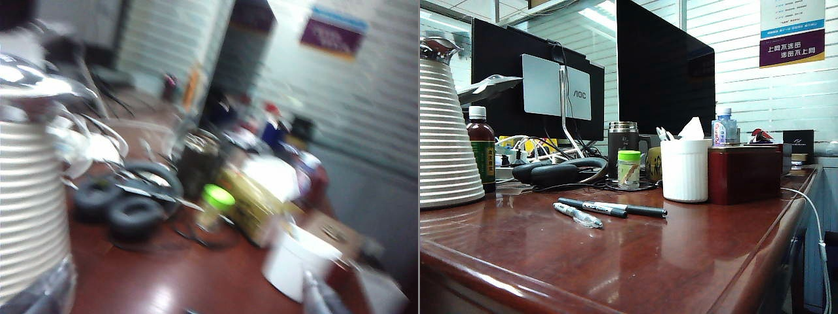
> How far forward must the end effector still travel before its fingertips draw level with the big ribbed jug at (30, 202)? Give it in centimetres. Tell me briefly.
Around 14.3 cm forward.
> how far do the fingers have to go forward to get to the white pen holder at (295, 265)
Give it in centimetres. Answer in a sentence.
It's 27.4 cm.
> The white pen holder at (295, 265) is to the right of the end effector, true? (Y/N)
Y
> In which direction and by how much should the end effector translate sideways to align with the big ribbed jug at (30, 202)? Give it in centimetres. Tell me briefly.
Estimate: 15.3 cm left.
